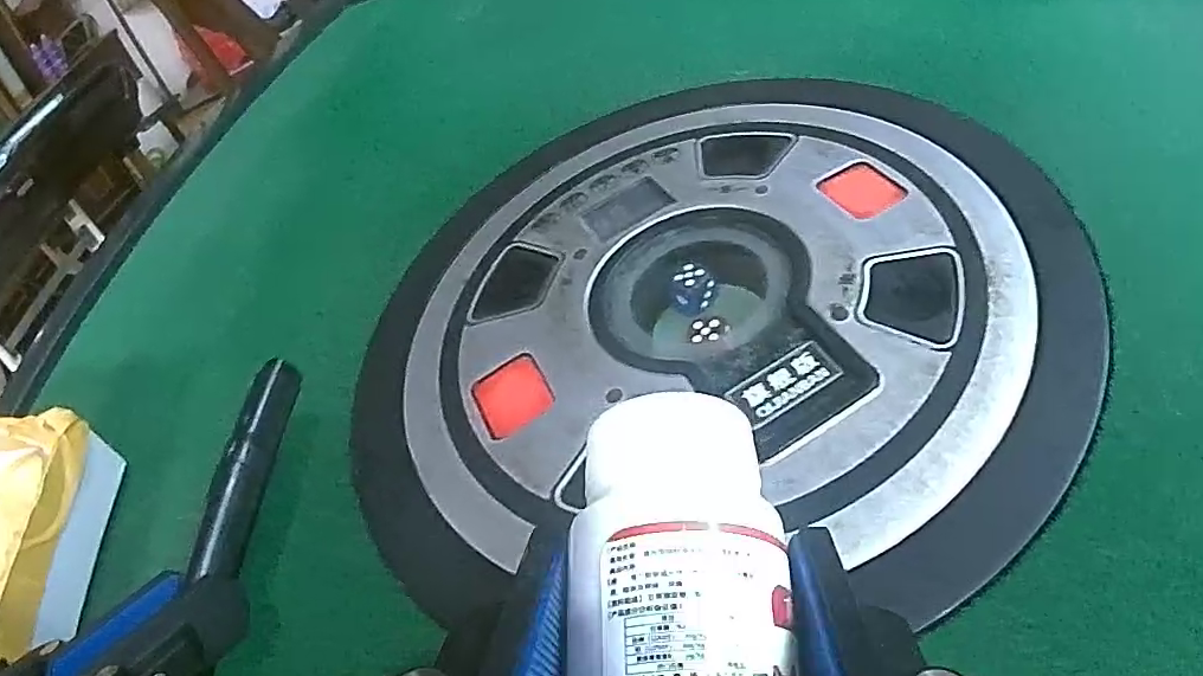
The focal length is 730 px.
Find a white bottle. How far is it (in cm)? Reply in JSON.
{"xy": [681, 643], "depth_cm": 9.0}
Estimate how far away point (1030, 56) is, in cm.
24.9
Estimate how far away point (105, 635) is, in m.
0.13
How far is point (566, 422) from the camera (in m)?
0.19
